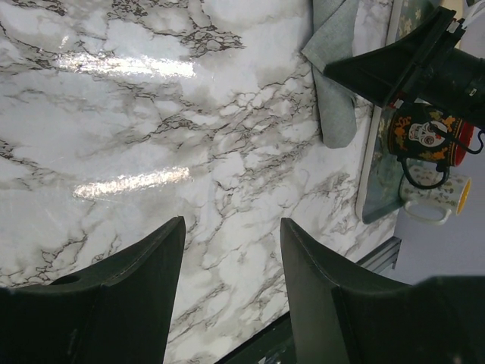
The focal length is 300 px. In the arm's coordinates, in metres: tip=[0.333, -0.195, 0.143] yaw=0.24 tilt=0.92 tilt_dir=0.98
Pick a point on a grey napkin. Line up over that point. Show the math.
Grey napkin: at (329, 45)
Spot straight below the gripper: (127, 174)
Error right in the picture ≈ 0.233 m
Error up in the picture ≈ 0.111 m
Picture right, in the arm's axes = (cos(yaw), sin(yaw)) = (cos(0.24), sin(0.24)) = (0.971, 0.238)
Picture up, in the arm's axes = (-sin(yaw), cos(yaw)) = (-0.238, 0.971)
Move = error right × picture right + error up × picture up = 0.233 × (0.971, 0.238) + 0.111 × (-0.238, 0.971) = (0.200, 0.163) m
Target = tip + move = (0.333, -0.195) + (0.200, 0.163) = (0.533, -0.032) m
Length of the move = √(0.200² + 0.163²) = 0.258 m
Lined up before the move (within 0.02 m)? 0.258 ≥ 0.02, so no
